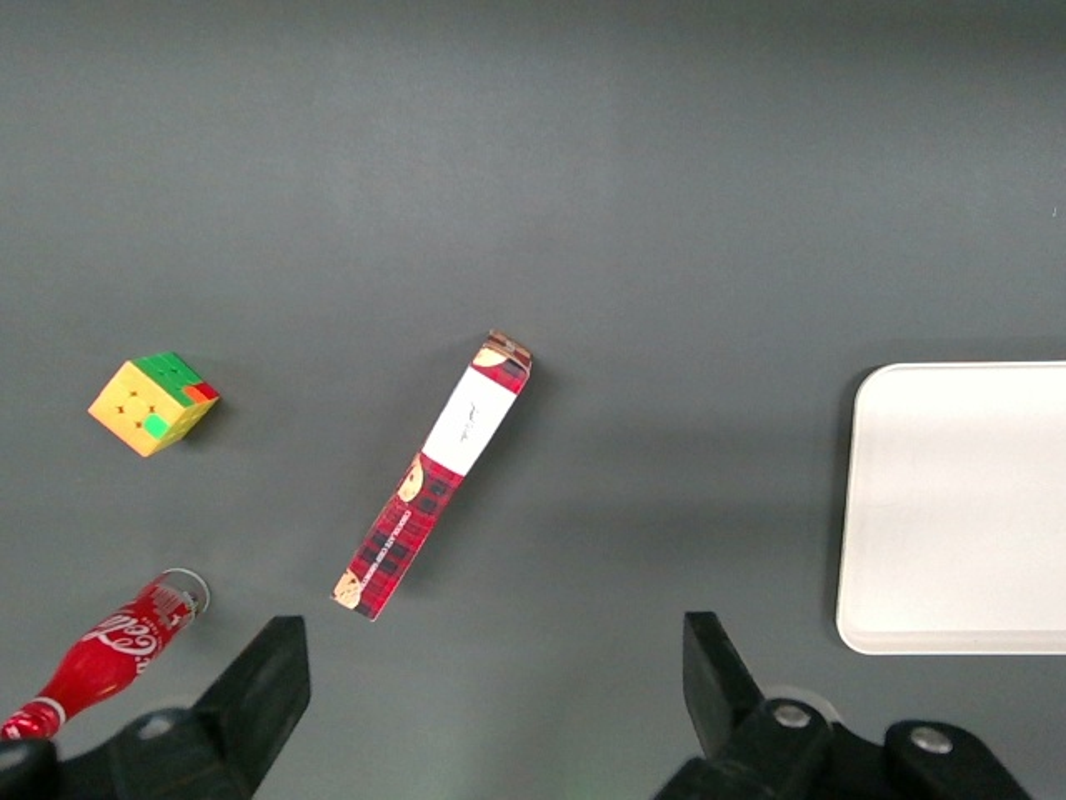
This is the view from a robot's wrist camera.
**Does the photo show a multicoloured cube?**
yes

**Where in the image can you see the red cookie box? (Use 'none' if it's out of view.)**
<433, 475>

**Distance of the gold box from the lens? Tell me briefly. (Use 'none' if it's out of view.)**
none

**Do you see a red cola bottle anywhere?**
yes

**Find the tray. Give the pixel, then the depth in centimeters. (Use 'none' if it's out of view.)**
<966, 500>, 55.7 cm

